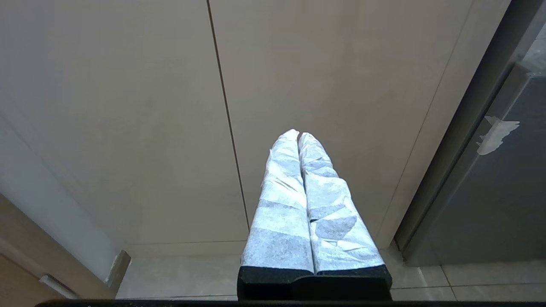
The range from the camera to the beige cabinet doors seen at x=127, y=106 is 0.608 m.
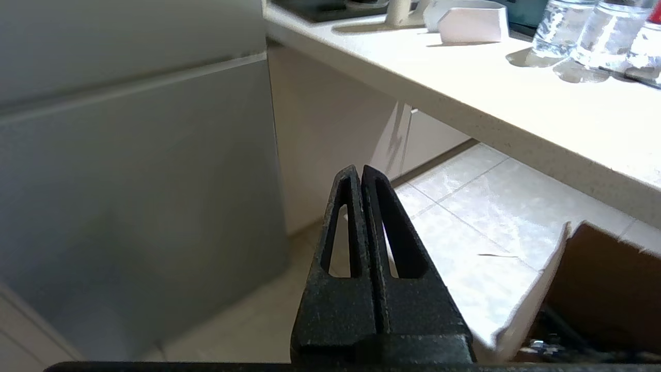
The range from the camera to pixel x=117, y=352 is 0.885 m.
